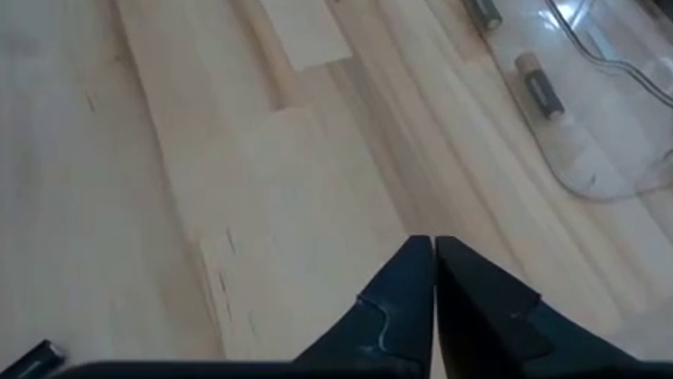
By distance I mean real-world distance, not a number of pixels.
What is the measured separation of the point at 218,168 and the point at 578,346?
257 millimetres

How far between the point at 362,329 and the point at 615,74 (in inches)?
13.71

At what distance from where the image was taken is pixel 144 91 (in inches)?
12.53

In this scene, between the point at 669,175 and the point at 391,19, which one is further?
the point at 391,19

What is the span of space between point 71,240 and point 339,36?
0.675 feet

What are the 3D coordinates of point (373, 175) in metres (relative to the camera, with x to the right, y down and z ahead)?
(0.022, -0.008, 0.295)

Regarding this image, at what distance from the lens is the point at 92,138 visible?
0.990 ft

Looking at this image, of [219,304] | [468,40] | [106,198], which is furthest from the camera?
[468,40]

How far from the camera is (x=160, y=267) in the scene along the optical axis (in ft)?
0.88

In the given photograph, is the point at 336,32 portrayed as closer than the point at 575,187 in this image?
No

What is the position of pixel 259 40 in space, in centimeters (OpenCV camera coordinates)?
(-5.1, -10.1, 33.9)

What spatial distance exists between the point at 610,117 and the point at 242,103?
24.3cm

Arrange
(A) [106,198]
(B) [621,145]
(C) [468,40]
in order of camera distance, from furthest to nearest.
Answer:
(C) [468,40], (B) [621,145], (A) [106,198]

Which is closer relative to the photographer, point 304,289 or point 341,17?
point 304,289

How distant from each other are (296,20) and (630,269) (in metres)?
0.27

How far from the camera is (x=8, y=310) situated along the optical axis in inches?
10.12

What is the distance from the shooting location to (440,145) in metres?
0.30

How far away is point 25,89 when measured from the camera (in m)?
0.32

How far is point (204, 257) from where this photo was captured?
271mm

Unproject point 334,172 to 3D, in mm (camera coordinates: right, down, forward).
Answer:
(0, -10, 295)

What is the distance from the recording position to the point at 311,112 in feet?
1.03

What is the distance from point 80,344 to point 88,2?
0.23 m

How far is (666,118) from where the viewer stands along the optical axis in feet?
1.05
